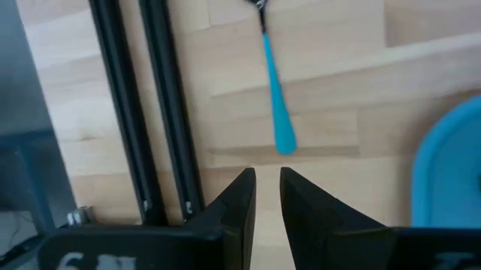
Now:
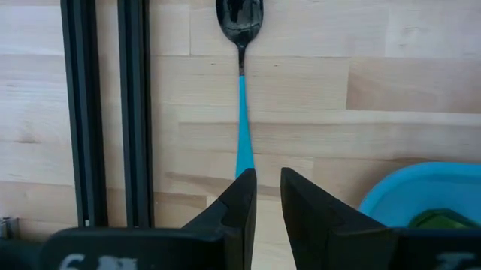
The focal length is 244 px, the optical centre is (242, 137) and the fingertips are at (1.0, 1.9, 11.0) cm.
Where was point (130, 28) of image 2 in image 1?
[151, 12]
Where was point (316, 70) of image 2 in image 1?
[344, 12]
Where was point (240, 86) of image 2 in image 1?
[265, 47]
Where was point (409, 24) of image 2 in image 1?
out of view
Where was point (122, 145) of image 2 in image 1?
[164, 129]
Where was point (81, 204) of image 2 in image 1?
[137, 188]
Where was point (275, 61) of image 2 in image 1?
[299, 11]
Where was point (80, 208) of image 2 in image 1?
[137, 192]
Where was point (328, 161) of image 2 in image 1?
[373, 109]
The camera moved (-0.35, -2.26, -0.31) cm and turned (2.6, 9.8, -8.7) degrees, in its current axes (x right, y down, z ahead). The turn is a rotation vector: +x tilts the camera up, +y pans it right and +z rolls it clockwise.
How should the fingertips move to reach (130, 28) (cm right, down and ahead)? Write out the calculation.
Match in image 1: (151, 12)
Lens distortion: small
With the camera's turn undone = (151, 12) rotated by (-2.6, -9.8, 8.7) degrees = (124, 1)
Parallax in y = 1 − 28 = -27 px
Pixels from centre = 1 − 137 = -136 px
Depth = (focal length × move down − pixels from centre × move ahead) / parallax = (244 × (-2.26) − (-136) × (-0.31)) / (-27) = (-551.44 − 42.16) / (-27) = -593.6 / (-27) = 22.0 cm
Right of the camera = (x − centre x) × depth / focal length = (130 − 242) × 22.0 / 244 = -10.1 cm
Down from the camera = (y − centre y) × depth / focal length = (28 − 137) × 22.0 / 244 = -9.8 cm
Offset = (right, down, depth) − fingertips = (-10.1, -9.8, 22.0) − (1.0, 1.9, 11.0) = (-11.1, -11.7, 11.0) cm
Between the fingers? no
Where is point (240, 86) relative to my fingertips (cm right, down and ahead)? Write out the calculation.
Match in image 1: (265, 47)
Lens distortion: small
With the camera's turn undone = (265, 47) rotated by (-2.6, -9.8, 8.7) degrees = (236, 61)
Parallax in y = 61 − 86 = -25 px
Pixels from centre = 61 − 137 = -76 px
Depth = (focal length × move down − pixels from centre × move ahead) / parallax = (244 × (-2.26) − (-76) × (-0.31)) / (-25) = (-551.44 − 23.56) / (-25) = -575 / (-25) = 23.0 cm
Right of the camera = (x − centre x) × depth / focal length = (240 − 242) × 23.0 / 244 = -0.2 cm
Down from the camera = (y − centre y) × depth / focal length = (86 − 137) × 23.0 / 244 = -4.8 cm
Offset = (right, down, depth) − fingertips = (-0.2, -4.8, 23.0) − (1.0, 1.9, 11.0) = (-1.2, -6.7, 12.0) cm
Between the fingers? no
